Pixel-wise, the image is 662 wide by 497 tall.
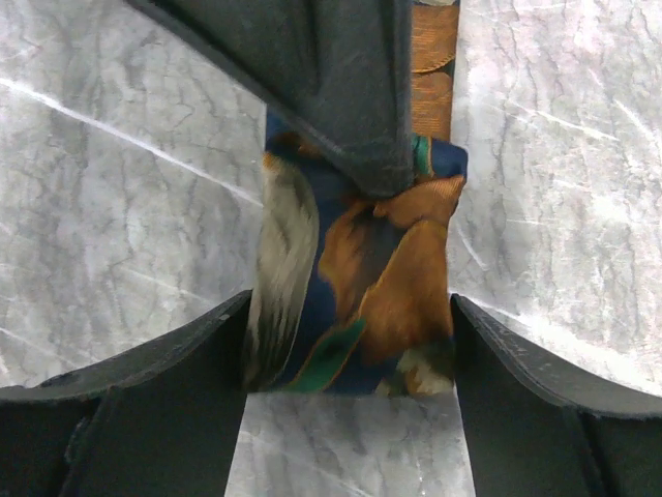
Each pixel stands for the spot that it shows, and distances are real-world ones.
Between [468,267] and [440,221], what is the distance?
0.04 m

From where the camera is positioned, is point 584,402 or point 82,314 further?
point 82,314

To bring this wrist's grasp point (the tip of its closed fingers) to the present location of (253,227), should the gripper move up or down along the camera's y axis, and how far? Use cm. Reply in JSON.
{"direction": "up", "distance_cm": 2.6}

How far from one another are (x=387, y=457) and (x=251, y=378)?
63 millimetres

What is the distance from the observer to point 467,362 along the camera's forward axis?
0.12 metres

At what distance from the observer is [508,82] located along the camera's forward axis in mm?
164

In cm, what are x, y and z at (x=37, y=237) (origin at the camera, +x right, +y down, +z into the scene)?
(-10.4, -0.4, 16.9)

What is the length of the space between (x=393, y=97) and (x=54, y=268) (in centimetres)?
13.6

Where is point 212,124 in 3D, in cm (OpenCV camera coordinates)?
(-4.3, -4.6, 17.0)

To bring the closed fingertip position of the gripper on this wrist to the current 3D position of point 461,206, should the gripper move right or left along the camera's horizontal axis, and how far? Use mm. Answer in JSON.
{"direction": "right", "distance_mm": 40}

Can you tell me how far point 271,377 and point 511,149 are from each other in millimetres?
117

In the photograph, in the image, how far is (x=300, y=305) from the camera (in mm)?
119

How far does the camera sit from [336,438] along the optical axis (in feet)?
0.51

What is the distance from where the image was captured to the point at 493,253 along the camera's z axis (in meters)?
0.16

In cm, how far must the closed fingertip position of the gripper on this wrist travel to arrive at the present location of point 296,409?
4.3

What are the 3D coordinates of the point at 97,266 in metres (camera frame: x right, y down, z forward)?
(-0.082, 0.007, 0.167)

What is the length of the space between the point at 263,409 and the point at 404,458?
0.171 feet

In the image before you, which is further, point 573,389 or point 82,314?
point 82,314

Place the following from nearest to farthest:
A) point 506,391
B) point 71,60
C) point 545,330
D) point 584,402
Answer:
point 584,402, point 506,391, point 545,330, point 71,60

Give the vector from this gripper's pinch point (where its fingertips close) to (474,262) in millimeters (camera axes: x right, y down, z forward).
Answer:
(44, -13, 9)

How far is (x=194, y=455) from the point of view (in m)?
0.10

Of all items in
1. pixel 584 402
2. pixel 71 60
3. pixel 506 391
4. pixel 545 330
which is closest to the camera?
pixel 584 402

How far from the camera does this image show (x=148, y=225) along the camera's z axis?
167 millimetres

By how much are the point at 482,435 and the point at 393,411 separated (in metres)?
0.06

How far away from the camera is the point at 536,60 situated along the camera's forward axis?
164 mm

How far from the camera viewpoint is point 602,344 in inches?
5.97
